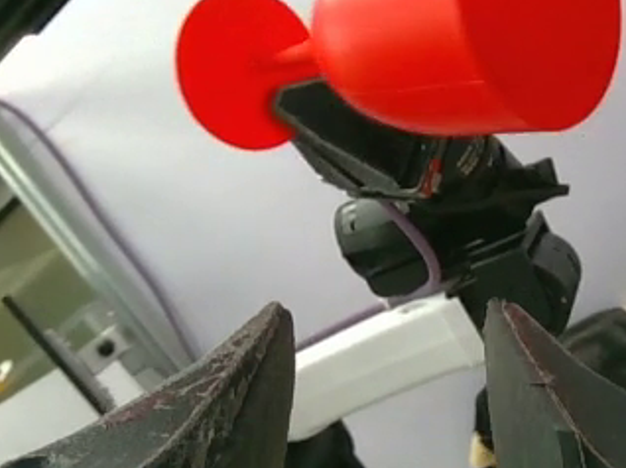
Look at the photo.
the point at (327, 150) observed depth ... 14.7 inches
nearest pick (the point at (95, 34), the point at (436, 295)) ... the point at (436, 295)
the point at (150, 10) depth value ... 35.9 inches
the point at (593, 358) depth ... 27.9 inches
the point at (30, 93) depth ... 39.7 inches
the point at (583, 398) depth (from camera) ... 3.6 inches
